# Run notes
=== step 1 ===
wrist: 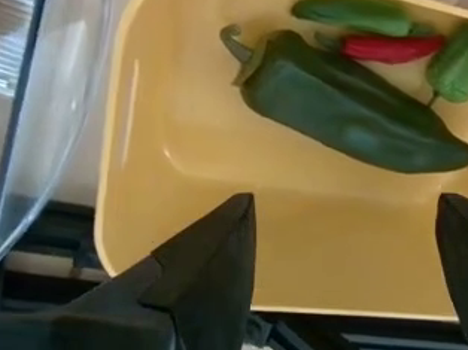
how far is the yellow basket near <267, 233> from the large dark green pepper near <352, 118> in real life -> Straight line: 0.074 m.
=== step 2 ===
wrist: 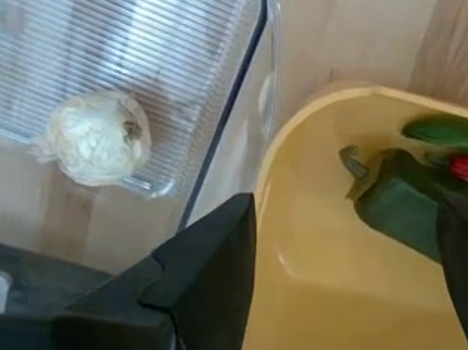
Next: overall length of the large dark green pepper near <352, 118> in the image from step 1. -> 0.131 m end to end.
